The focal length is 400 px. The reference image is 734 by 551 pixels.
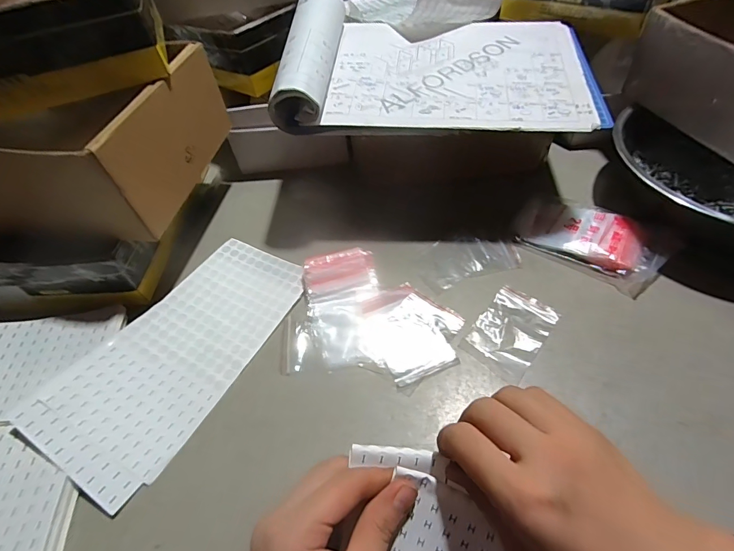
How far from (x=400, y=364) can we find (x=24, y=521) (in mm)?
303

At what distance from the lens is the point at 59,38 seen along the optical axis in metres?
0.325

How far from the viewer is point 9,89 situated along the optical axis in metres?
0.340

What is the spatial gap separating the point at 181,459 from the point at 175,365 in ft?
0.285

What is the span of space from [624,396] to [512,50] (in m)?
0.386

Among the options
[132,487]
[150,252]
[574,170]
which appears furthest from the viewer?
[574,170]

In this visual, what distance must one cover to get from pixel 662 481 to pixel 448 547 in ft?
0.551

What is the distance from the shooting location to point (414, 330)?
37.3cm

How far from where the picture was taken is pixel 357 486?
23.6cm

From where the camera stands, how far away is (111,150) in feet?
1.062

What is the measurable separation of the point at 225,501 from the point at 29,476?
15.5 cm

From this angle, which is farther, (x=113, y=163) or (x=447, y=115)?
(x=447, y=115)

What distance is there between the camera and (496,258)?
43.0cm

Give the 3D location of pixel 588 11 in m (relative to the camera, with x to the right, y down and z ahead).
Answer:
(0.271, -0.322, 0.477)

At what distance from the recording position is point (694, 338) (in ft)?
1.184

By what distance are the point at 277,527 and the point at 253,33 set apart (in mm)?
512

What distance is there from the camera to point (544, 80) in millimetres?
420

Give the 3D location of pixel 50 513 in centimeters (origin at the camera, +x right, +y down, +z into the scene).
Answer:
(-23.3, 17.5, 29.6)

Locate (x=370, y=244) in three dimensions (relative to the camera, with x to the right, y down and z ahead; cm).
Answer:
(0.4, -3.4, 43.2)

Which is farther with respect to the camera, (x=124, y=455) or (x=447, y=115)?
(x=447, y=115)

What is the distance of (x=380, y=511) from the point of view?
9.41 inches

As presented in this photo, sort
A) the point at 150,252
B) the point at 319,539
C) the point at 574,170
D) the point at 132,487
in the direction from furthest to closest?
the point at 574,170
the point at 150,252
the point at 132,487
the point at 319,539
